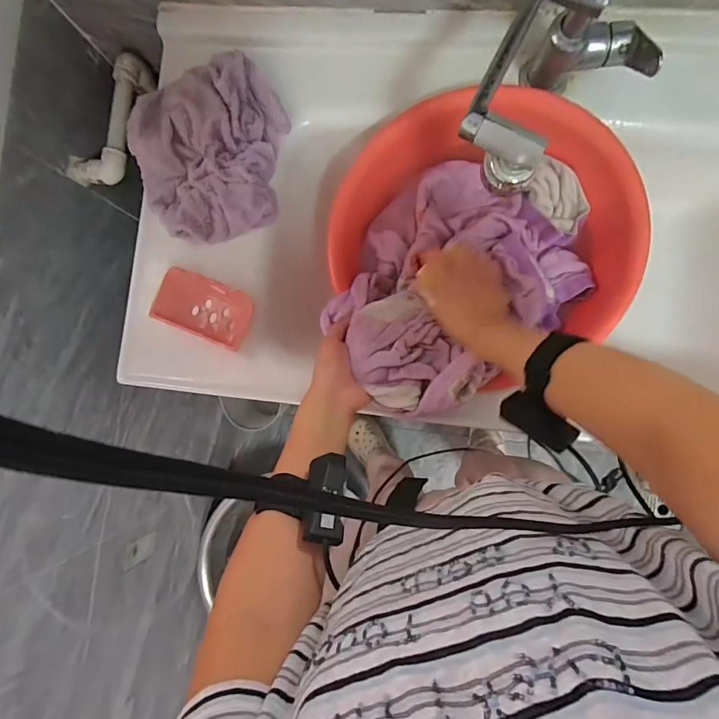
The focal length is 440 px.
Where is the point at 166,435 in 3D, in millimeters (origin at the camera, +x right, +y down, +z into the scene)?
(-447, 176, 1033)

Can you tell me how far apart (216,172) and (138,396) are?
0.559 meters

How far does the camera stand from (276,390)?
2.130ft

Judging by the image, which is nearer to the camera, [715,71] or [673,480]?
[673,480]

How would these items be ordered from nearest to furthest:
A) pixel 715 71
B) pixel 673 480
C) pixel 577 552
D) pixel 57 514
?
pixel 577 552 < pixel 673 480 < pixel 715 71 < pixel 57 514

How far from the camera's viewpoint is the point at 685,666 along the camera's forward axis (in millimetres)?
169

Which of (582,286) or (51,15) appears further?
(51,15)

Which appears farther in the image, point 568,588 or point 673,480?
point 673,480

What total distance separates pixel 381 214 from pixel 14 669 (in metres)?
0.876

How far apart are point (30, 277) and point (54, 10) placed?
14.85 inches

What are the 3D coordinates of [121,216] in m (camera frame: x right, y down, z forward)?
(-0.437, -0.262, 0.817)

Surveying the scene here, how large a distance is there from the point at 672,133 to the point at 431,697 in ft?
2.294

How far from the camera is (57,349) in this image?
2.337 feet

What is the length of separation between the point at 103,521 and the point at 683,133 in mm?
1149

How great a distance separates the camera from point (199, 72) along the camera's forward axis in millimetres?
577

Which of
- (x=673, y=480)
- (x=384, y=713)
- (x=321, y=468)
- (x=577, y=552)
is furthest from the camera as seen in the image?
(x=321, y=468)

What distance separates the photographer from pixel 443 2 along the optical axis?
0.523 meters

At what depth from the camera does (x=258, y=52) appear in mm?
573

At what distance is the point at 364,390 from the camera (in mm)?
498

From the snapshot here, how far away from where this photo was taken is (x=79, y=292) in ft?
2.474

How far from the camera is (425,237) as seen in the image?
1.919 feet

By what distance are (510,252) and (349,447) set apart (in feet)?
3.018

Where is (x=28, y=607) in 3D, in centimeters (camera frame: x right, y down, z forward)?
(-51.9, 39.0, 69.7)
